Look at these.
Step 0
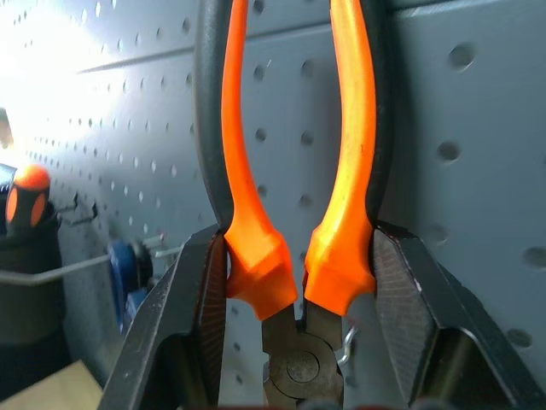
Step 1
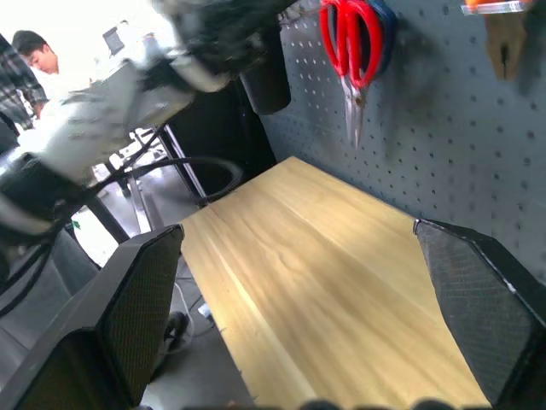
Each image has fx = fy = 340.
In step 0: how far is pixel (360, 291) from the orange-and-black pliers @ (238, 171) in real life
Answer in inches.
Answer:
1.7
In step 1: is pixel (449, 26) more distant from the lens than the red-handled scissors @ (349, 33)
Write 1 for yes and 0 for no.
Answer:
0
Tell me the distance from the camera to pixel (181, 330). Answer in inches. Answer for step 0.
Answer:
2.4
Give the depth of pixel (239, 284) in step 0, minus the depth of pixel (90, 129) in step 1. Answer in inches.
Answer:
-6.4
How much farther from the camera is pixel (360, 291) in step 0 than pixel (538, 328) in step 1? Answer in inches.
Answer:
1.2
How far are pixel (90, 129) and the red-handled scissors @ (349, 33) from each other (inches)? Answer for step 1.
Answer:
9.5
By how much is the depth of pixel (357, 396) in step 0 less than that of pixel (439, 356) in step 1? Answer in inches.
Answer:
6.5
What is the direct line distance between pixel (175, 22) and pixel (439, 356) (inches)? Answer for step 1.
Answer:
13.6
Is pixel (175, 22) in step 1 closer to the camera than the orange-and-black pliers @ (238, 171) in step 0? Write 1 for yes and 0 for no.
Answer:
0
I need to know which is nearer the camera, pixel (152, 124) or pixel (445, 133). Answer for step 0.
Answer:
pixel (445, 133)
